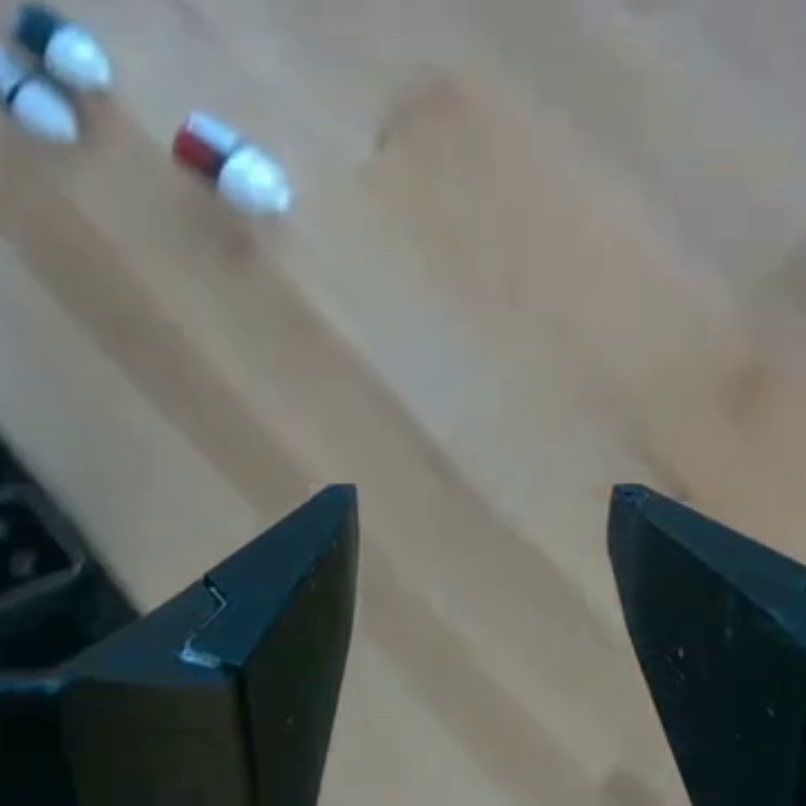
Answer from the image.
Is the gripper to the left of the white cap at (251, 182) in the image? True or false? false
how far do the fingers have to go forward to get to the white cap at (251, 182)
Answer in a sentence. Looking down the gripper's axis, the fingertips are behind the white cap at (251, 182) by 16.2 cm.
